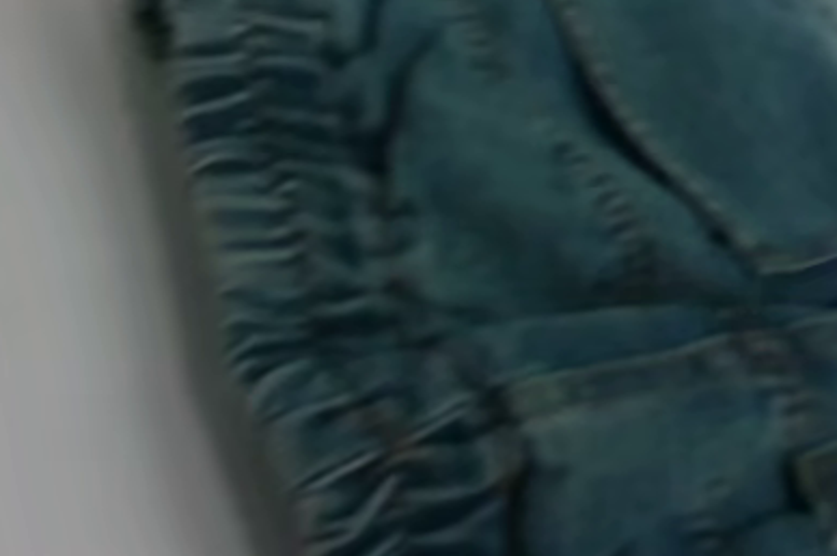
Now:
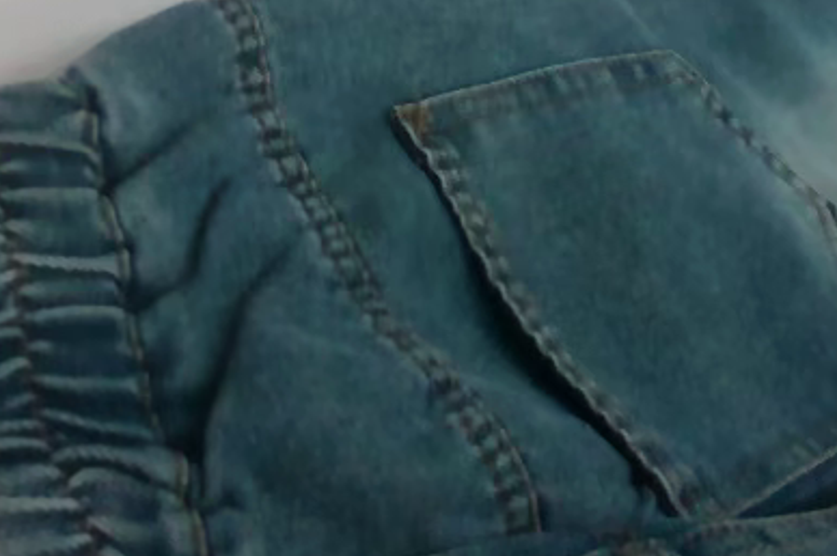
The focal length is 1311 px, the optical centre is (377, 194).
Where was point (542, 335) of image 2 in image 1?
[636, 126]
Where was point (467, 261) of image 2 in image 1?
[572, 64]
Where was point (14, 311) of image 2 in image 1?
[244, 54]
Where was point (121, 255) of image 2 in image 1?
[321, 22]
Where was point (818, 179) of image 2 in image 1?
out of view
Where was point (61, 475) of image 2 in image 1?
[272, 183]
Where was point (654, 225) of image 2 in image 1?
[729, 55]
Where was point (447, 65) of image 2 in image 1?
out of view
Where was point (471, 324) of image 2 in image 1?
[579, 115]
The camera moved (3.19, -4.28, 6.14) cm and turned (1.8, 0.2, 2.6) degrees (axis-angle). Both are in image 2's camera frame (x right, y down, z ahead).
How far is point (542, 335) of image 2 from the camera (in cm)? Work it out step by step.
Match in image 1: (636, 126)
Lens distortion: small
With the camera's turn undone = (636, 126) rotated by (-1.8, -0.2, -2.6) degrees = (629, 156)
Disparity in y = 156 − 335 = -179 px
Pixels from centre = 156 − 194 = -38 px
Depth = (focal length × move down − pixels from centre × move ahead) ÷ disparity = (1311 × (-4.28) − (-38) × 6.14) ÷ (-179) = (-5611.08 − (-233.32)) ÷ (-179) = -5377.76 ÷ (-179) = 30.0 cm
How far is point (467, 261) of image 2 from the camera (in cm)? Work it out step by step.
Match in image 1: (572, 64)
Lens distortion: small
With the camera's turn undone = (572, 64) rotated by (-1.8, -0.2, -2.6) degrees = (562, 97)
Disparity in y = 97 − 261 = -164 px
Pixels from centre = 97 − 194 = -97 px
Depth = (focal length × move down − pixels from centre × move ahead) ÷ disparity = (1311 × (-4.28) − (-97) × 6.14) ÷ (-164) = (-5611.08 − (-595.58)) ÷ (-164) = -5015.5 ÷ (-164) = 30.6 cm
